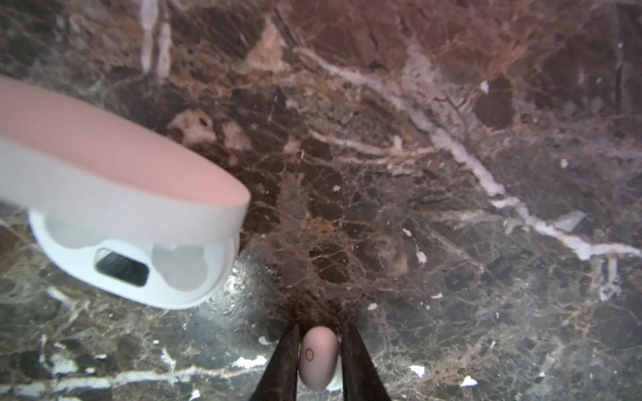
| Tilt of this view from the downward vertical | 12° |
